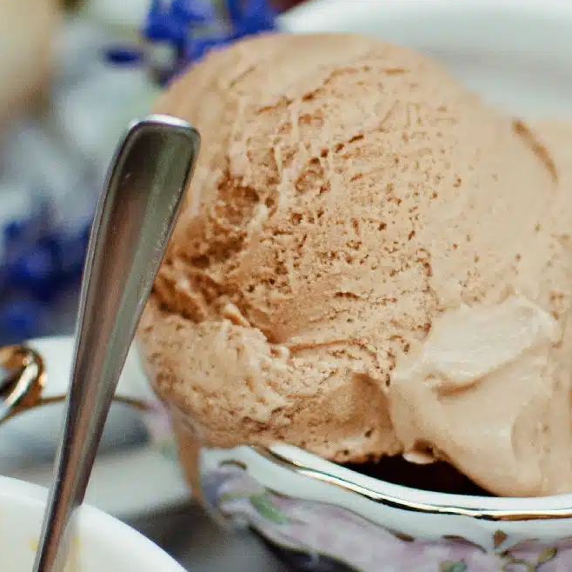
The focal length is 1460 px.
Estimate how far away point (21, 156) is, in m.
0.26
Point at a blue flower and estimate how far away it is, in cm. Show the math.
Pixel: (192, 29)
Opposite edges: (105, 58), (269, 6)
Apparent span = √((269 − 105)² + (58 − 6)²) = 172 px
Real span ≈ 2.5 cm
Distance = focal length × real span / apparent span = 1460 × 2.5 / 172 = 21.2 cm
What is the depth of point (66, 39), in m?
0.27
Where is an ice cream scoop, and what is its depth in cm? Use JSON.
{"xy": [420, 276], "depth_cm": 17.8}
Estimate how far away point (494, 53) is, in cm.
22.6
